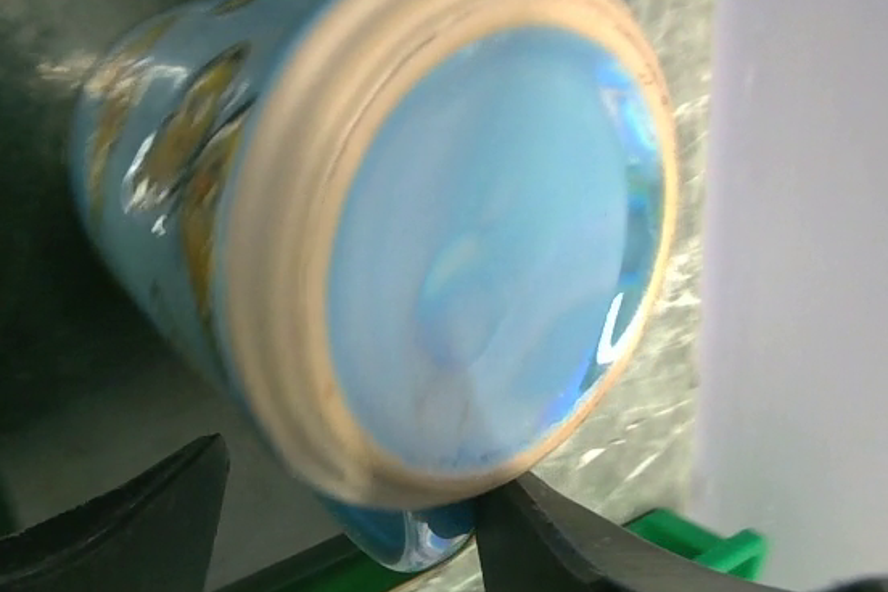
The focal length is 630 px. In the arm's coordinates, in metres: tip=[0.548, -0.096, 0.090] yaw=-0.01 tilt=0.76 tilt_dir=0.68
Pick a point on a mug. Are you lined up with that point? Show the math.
Mug: at (385, 206)
Where the gripper would land if it went straight down: (346, 453)
Error right in the picture ≈ -0.020 m (measured parallel to the ground, though from here the point appears right of the landing spot)
Error up in the picture ≈ 0.065 m
Picture right, in the arm's axes = (cos(yaw), sin(yaw)) = (cos(-0.01), sin(-0.01)) = (1.000, -0.010)
Picture up, in the arm's axes = (-sin(yaw), cos(yaw)) = (0.010, 1.000)
Move = error right × picture right + error up × picture up = -0.020 × (1.000, -0.010) + 0.065 × (0.010, 1.000) = (-0.019, 0.065) m
Goal = tip + move = (0.548, -0.096) + (-0.019, 0.065) = (0.529, -0.031) m
Length of the move = √((-0.019)² + 0.065²) = 0.068 m
Lined up (within 0.02 m)? 0.068 ≥ 0.02, so no
